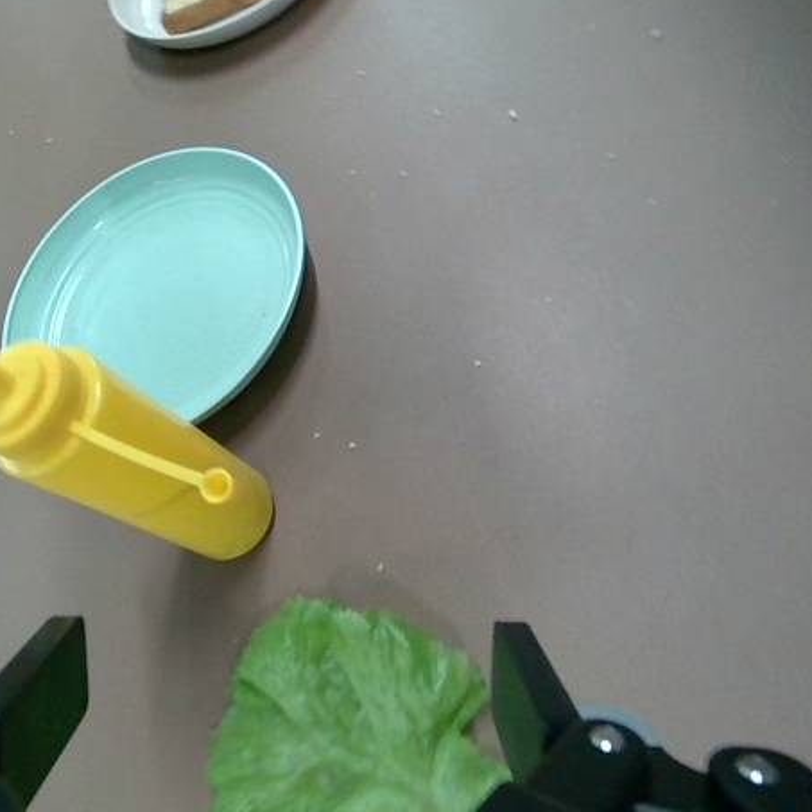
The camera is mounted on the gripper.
Q1. Determine the axial distance between the fingertips and the mint-green plate at <167, 273>.
A1. ~27.4 centimetres

Q2. What's the distance between the gripper's fingertips and the yellow squeeze bottle at <69, 427>?
A2. ~10.3 centimetres

Q3. How far above or below the gripper's pointing line is the mint-green plate at <167, 273> in the wrist camera image?
A3. up by 9.7 centimetres

Q4. What is the projected distance from the fingertips to the lettuce at <350, 712> along the approach direction?
A4. ~10.5 centimetres

Q5. pointing at the lettuce at <350, 712>: required horizontal and vertical move
A5. right by 1.5 centimetres, down by 8.5 centimetres

